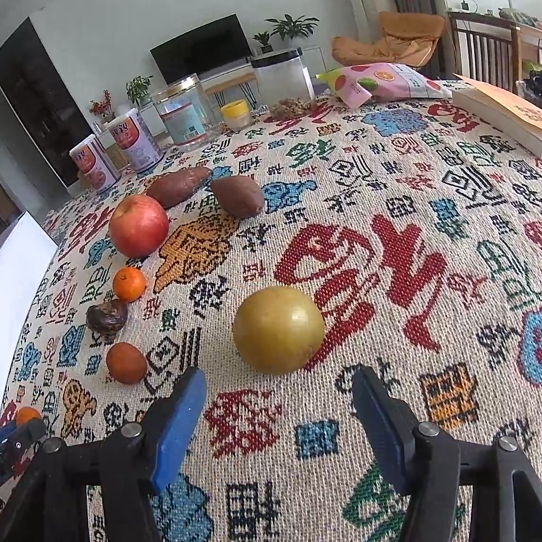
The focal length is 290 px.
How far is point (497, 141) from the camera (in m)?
0.236
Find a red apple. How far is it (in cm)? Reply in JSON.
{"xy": [139, 223], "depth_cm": 25.1}
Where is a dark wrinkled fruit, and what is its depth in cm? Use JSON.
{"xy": [105, 318], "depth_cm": 21.0}
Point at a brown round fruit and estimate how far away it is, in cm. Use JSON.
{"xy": [126, 363], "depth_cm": 17.5}
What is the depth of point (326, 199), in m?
0.244
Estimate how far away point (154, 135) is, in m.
2.397
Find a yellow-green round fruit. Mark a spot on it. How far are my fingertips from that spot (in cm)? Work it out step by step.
Where the fingertips would meet: at (278, 377), depth ≈ 12.9 cm
Yellow-green round fruit: at (278, 325), depth ≈ 13.7 cm
Ahead = object depth - fingertip depth = 13.7 - 12.9 = 0.8 cm
Right of the fingertips ≈ 0.0 cm
Down from the fingertips ≈ -2.3 cm
Distance = sqrt(ahead^2 + right^2 + down^2) = sqrt(0.8^2 + 0.0^2 + (-2.3)^2) = 2.4 cm
